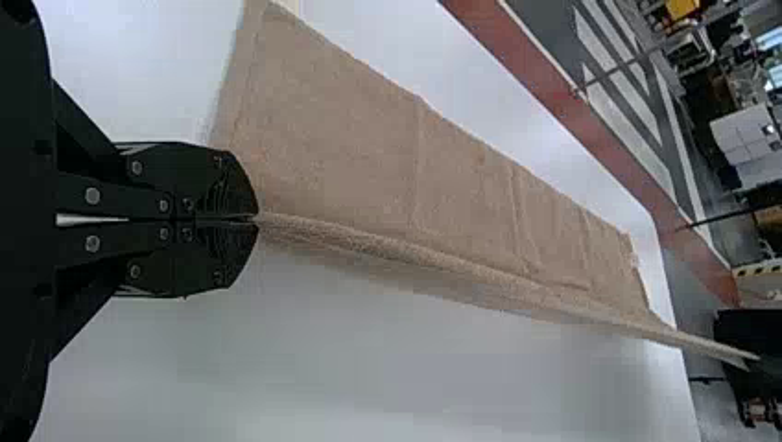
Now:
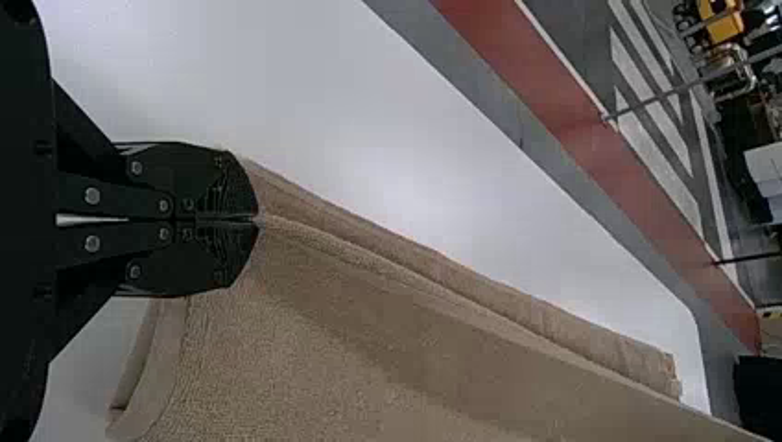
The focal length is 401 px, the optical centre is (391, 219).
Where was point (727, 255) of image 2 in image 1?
[700, 217]
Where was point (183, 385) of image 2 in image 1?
[257, 129]
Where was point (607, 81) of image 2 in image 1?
[574, 57]
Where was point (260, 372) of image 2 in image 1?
[306, 137]
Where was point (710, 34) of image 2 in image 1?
[669, 10]
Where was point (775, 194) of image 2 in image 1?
[742, 161]
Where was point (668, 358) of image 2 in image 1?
[626, 234]
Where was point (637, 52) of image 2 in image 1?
[601, 30]
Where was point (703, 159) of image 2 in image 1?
[671, 127]
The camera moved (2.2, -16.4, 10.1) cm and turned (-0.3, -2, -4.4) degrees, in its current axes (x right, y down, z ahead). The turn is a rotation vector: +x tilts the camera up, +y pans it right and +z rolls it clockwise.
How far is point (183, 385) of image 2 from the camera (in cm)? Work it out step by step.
Match in image 1: (257, 129)
Lens distortion: small
With the camera's turn undone = (257, 129) rotated by (0.3, 2, 4.4) degrees = (279, 118)
Parallax in y = 118 - 385 = -267 px
Pixels from centre = 118 - 219 = -101 px
Depth = (focal length * move down - pixels from centre * move ahead) / parallax = (401 * (-16.4) - (-101) * 10.1) / (-267) = (-6576.4 - (-1020.1)) / (-267) = -5556.3 / (-267) = 20.8 cm
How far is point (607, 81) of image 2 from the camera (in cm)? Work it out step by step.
Match in image 1: (574, 57)
Lens distortion: small
With the camera's turn undone = (574, 57) rotated by (0.3, 2, 4.4) degrees = (604, 67)
Parallax in y = 67 - 81 = -14 px
Pixels from centre = 67 - 219 = -152 px
Depth = (focal length * move down - pixels from centre * move ahead) / parallax = (401 * (-16.4) - (-152) * 10.1) / (-14) = (-6576.4 - (-1535.2)) / (-14) = -5041.2 / (-14) = 360.1 cm
